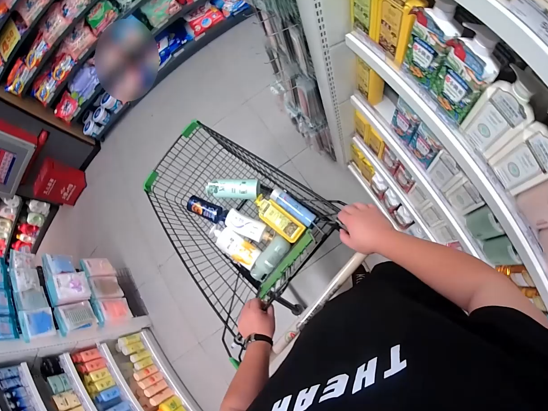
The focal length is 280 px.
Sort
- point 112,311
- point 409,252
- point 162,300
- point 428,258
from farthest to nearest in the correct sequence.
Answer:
point 162,300 > point 112,311 > point 409,252 > point 428,258

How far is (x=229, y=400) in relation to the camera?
0.418 m

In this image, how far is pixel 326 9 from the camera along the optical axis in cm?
51.7

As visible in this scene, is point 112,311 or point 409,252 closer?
point 409,252

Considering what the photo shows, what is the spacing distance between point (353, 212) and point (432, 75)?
1.133 feet

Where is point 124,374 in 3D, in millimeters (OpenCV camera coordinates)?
(-1121, 1081, 1437)

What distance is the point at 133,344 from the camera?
152.4 cm

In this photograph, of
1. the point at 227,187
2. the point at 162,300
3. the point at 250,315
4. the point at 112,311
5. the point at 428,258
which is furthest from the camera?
the point at 162,300

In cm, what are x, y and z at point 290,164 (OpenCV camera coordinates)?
(10.0, -26.3, 175.9)

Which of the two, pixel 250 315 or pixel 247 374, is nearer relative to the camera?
pixel 247 374

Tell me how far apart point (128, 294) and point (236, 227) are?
3.845 feet

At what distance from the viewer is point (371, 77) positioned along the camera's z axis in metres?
0.708

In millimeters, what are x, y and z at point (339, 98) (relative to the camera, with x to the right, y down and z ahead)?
(214, -381, 905)

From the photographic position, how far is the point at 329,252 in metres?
1.621

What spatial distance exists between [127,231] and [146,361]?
3.496 feet

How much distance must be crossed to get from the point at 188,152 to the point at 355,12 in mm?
861

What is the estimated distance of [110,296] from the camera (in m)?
1.518

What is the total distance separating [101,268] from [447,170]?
2.032 metres

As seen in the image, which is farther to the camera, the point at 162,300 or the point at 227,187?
the point at 162,300

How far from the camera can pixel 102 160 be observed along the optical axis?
2414 millimetres

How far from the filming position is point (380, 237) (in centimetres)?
52.1

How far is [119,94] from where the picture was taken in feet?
7.134

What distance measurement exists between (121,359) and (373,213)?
1.911m
